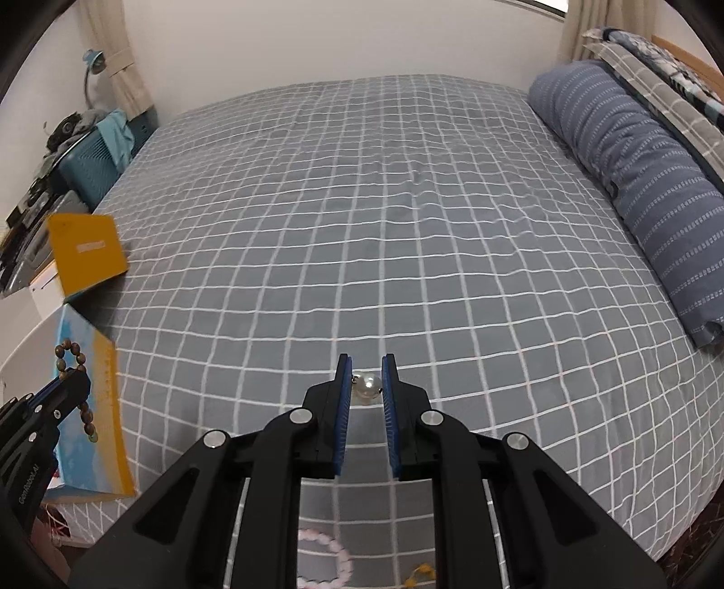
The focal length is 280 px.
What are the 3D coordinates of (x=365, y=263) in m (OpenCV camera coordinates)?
(-0.005, -0.040, 0.351)

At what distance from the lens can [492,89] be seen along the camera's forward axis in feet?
2.25

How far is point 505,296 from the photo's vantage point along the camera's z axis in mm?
309

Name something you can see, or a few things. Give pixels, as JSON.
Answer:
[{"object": "pink bead bracelet", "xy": [335, 562]}]

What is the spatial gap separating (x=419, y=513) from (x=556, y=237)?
427 mm

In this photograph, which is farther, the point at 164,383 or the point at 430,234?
the point at 430,234

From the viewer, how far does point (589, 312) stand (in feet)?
0.92

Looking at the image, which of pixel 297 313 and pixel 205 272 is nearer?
pixel 297 313

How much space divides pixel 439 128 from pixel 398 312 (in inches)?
21.62

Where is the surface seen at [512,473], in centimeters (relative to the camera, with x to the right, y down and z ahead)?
(3.4, 4.2, 5.0)

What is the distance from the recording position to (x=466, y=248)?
0.36 m

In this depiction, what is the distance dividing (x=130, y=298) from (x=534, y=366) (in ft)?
1.92

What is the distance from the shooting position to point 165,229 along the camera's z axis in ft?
1.45

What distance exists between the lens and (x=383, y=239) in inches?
14.86

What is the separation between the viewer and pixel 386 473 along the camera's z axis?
0.677 feet

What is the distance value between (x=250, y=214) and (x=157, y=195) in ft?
1.22

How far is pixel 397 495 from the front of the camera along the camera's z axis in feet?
0.64

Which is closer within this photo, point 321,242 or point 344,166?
point 321,242
